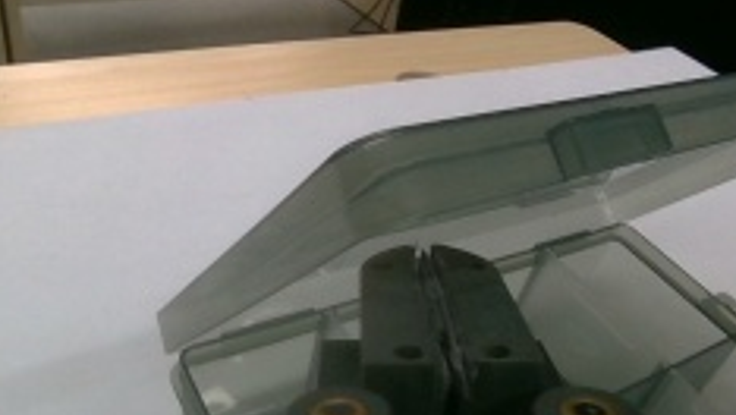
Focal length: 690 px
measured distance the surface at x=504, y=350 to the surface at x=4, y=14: 1527 mm
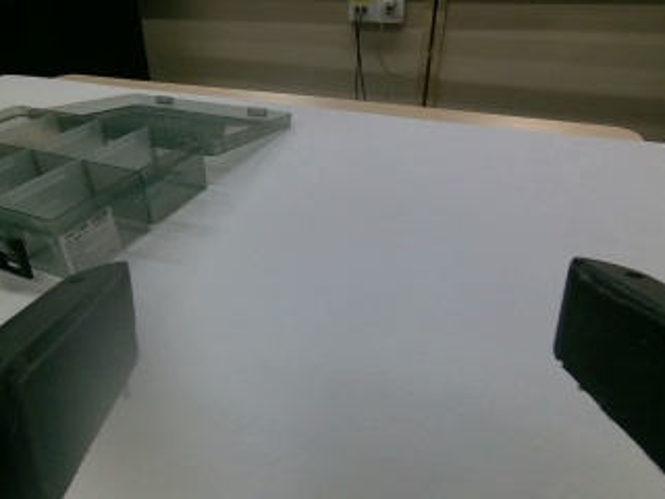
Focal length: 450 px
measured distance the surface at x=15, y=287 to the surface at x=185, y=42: 1632 mm
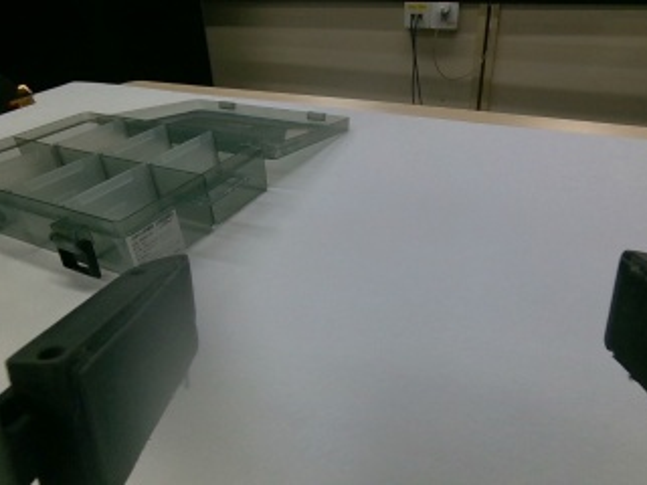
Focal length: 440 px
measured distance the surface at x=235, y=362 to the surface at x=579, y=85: 1529 mm
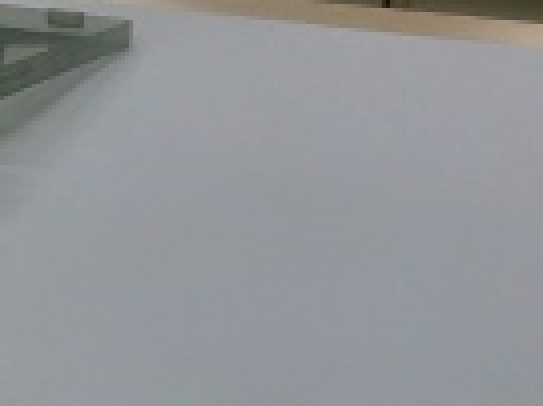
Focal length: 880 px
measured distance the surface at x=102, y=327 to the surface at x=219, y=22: 265 mm
